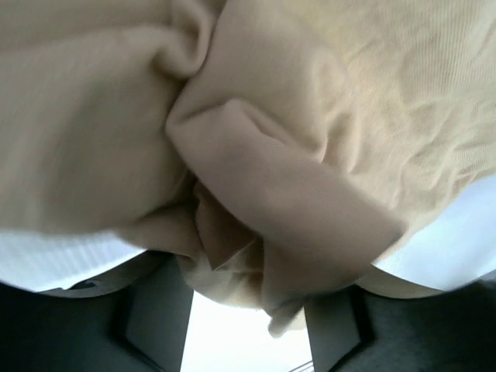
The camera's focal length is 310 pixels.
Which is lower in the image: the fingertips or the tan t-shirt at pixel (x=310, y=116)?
The fingertips.

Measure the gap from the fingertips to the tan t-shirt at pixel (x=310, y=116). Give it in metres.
Approximately 0.069 metres.

